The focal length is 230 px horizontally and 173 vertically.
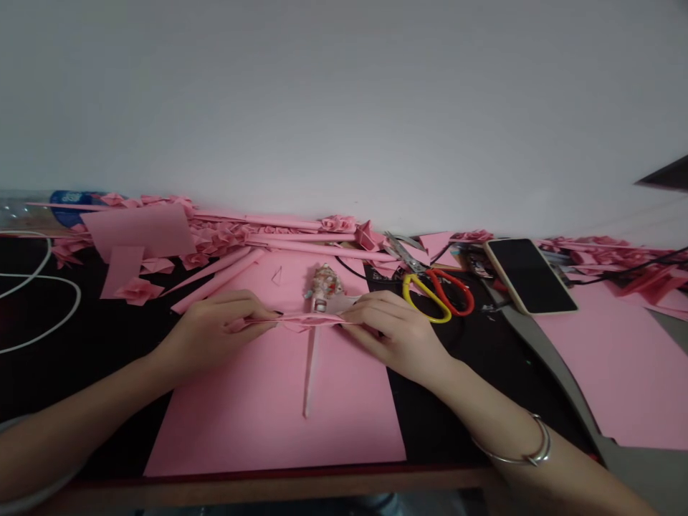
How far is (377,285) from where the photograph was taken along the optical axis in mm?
357

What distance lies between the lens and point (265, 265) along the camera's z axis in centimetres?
31.9

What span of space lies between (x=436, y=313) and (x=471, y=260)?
17.0cm

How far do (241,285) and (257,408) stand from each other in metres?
0.17

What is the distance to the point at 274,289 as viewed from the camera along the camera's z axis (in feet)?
0.98

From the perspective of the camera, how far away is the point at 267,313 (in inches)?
8.30

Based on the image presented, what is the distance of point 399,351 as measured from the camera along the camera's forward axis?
0.21 m

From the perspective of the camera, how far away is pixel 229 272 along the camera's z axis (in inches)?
11.39

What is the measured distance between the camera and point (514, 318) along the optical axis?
1.245 ft

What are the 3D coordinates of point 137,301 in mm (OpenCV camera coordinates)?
(-240, 67, 231)

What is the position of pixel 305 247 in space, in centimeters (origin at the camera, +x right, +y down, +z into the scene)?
(-6.5, -2.3, 36.4)

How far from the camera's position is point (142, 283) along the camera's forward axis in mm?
235

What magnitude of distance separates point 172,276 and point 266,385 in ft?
0.71

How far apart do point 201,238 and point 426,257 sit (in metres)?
0.36

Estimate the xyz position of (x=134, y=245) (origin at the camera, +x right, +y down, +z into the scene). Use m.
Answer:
(-0.268, -0.021, 0.253)

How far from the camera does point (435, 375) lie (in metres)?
0.21

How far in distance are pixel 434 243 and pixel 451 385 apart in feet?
0.99
